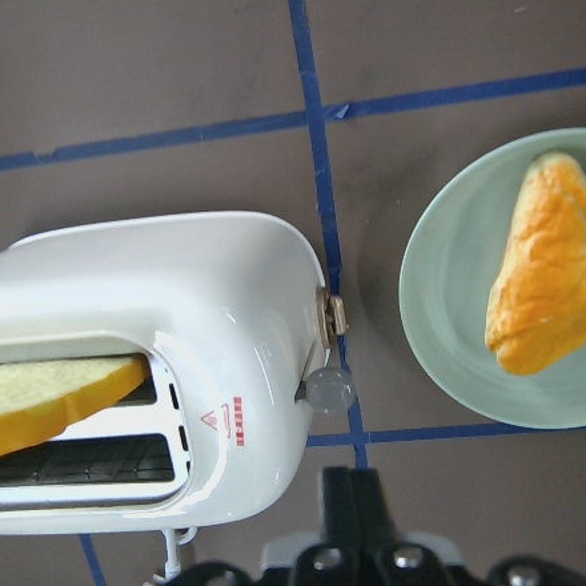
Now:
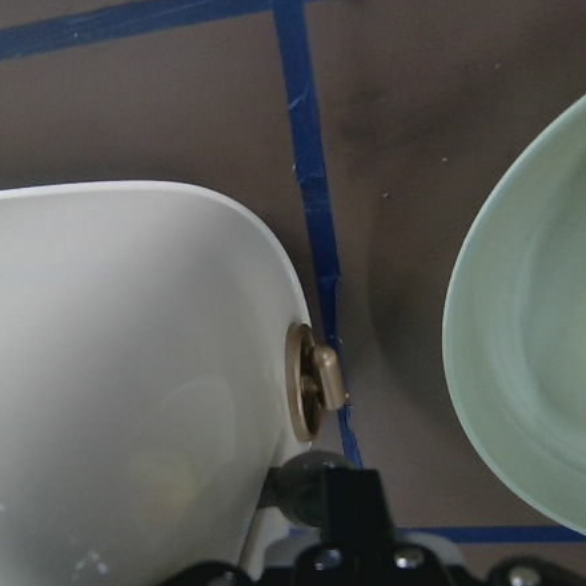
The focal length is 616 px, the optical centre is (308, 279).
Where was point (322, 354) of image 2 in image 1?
[335, 299]
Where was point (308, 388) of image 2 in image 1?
[327, 320]
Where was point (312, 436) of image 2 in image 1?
[330, 345]
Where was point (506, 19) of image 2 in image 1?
[427, 132]
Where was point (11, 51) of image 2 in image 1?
[164, 143]
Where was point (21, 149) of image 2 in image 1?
[163, 196]
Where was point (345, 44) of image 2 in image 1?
[346, 143]
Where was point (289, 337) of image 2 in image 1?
[317, 293]
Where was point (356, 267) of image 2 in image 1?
[351, 262]
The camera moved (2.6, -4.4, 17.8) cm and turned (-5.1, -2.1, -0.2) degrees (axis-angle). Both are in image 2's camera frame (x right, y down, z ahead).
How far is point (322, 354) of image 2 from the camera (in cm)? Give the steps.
In image 1: (335, 299)
Lens distortion: small
With the camera's turn undone = (335, 299) rotated by (5.1, 2.1, 0.2) degrees = (358, 244)
Parallax in y = 244 - 354 = -110 px
Pixels from centre = 244 - 279 = -35 px
Depth = (focal length · move down - pixels from centre · move ahead) / parallax = (616 · (-4.4) - (-35) · 17.8) / (-110) = (-2710.4 - (-623)) / (-110) = -2087.4 / (-110) = 19.0 cm
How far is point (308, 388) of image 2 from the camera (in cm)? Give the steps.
In image 1: (327, 320)
Lens distortion: small
With the camera's turn undone = (327, 320) rotated by (5.1, 2.1, 0.2) degrees = (350, 265)
Parallax in y = 265 - 388 = -123 px
Pixels from centre = 265 - 279 = -14 px
Depth = (focal length · move down - pixels from centre · move ahead) / parallax = (616 · (-4.4) - (-14) · 17.8) / (-123) = (-2710.4 - (-249.2)) / (-123) = -2461.2 / (-123) = 20.0 cm
